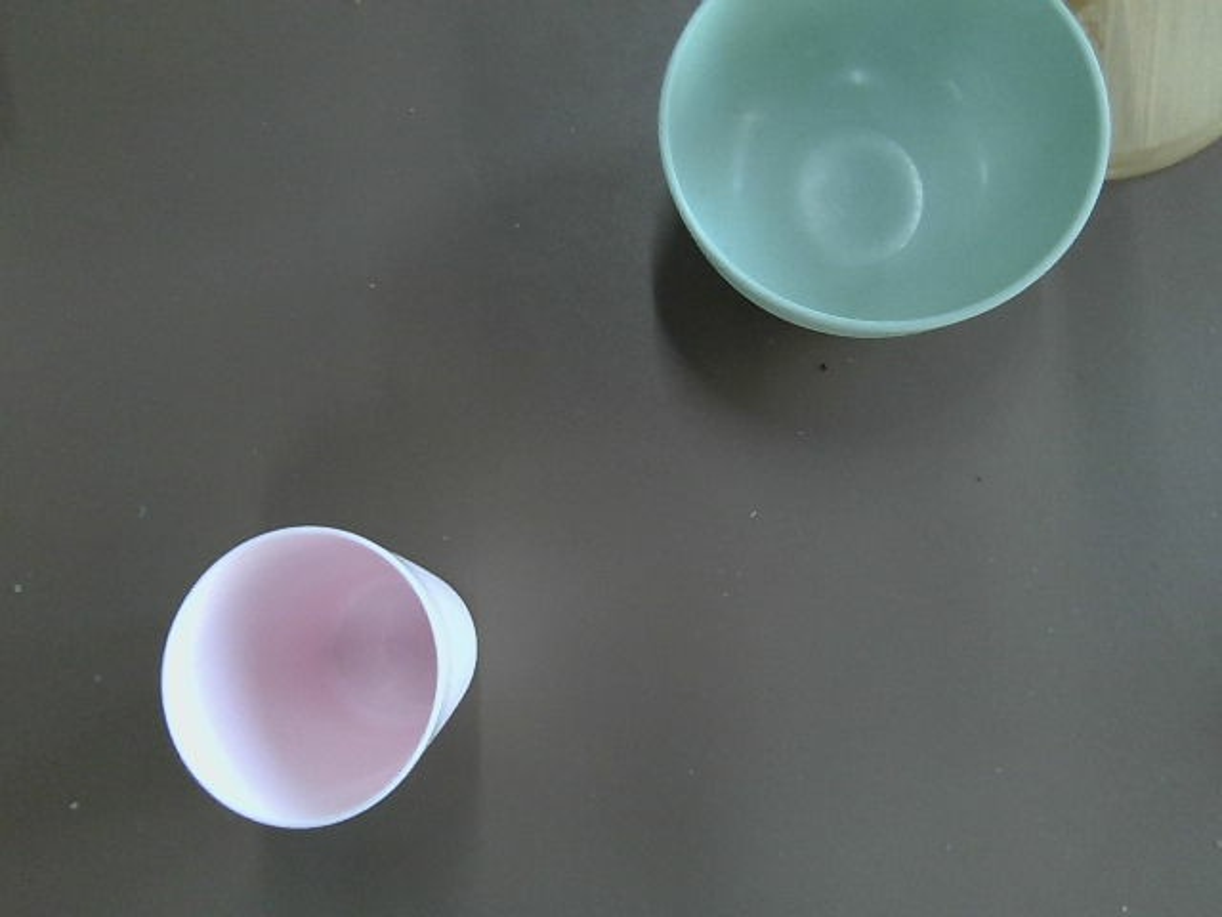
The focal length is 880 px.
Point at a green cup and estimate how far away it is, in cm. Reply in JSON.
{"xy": [884, 163], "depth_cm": 31.3}
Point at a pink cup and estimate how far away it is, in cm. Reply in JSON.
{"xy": [319, 658], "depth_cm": 30.9}
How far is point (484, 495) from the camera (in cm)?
31.8
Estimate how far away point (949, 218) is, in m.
0.30
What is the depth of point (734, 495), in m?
0.31
